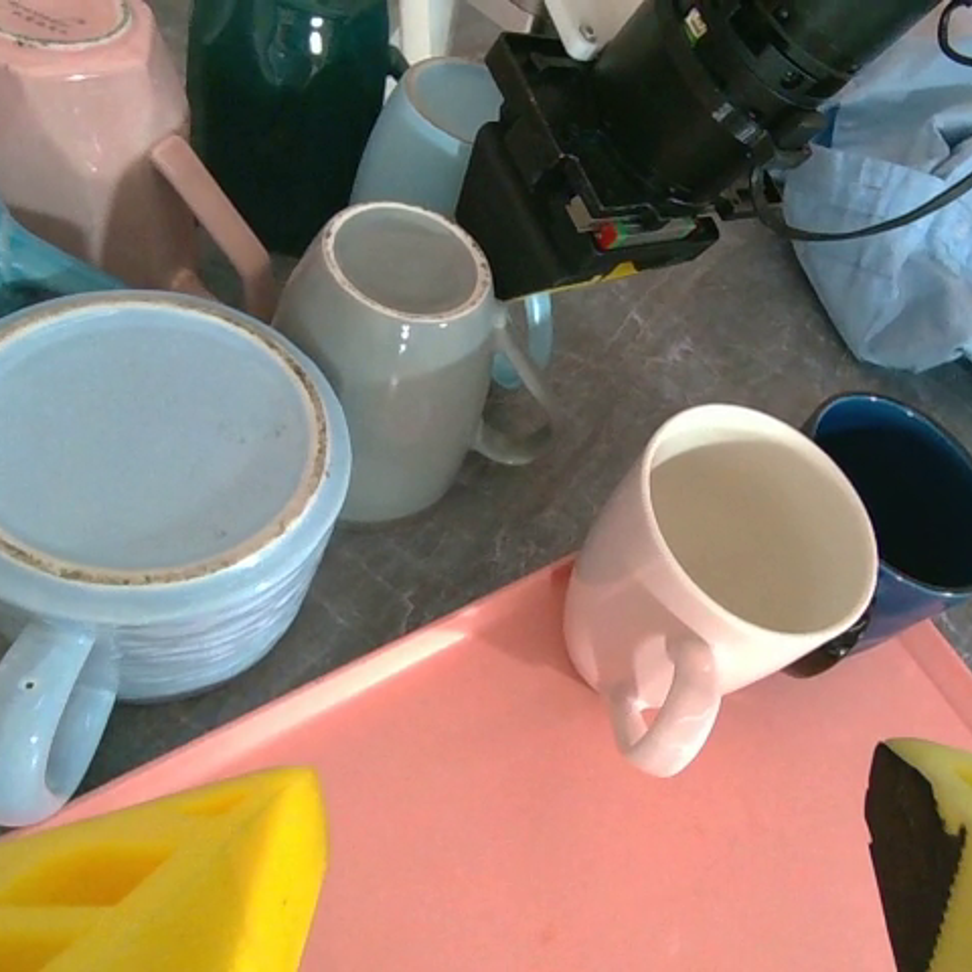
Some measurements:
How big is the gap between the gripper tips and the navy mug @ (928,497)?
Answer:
28.1 cm
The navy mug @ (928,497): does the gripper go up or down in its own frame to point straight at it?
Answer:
down
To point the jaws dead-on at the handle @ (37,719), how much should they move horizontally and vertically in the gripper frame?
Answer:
12.3 cm to the left and 5.0 cm down
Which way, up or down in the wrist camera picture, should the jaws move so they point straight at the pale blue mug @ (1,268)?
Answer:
up
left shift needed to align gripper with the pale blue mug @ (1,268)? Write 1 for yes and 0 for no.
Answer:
1
